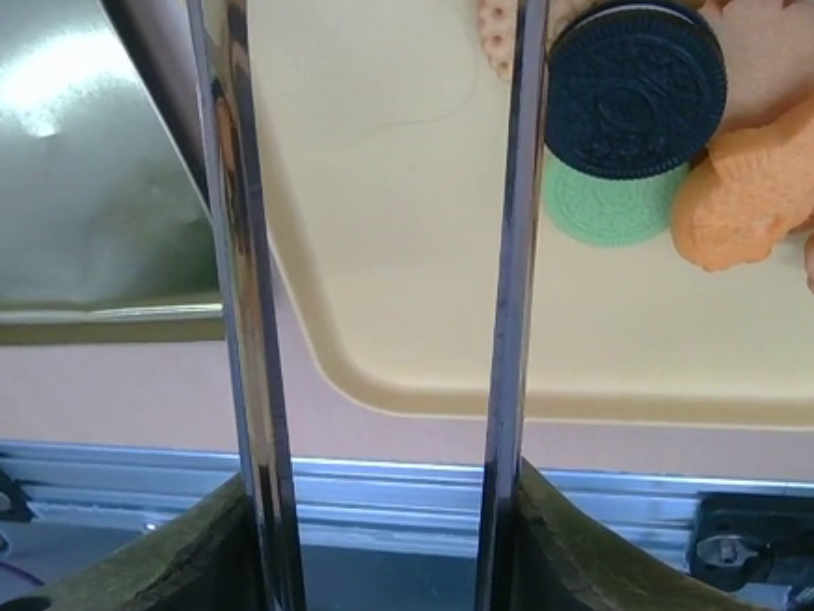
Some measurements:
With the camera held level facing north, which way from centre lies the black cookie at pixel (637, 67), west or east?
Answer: east
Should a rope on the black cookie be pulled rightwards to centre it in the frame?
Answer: no
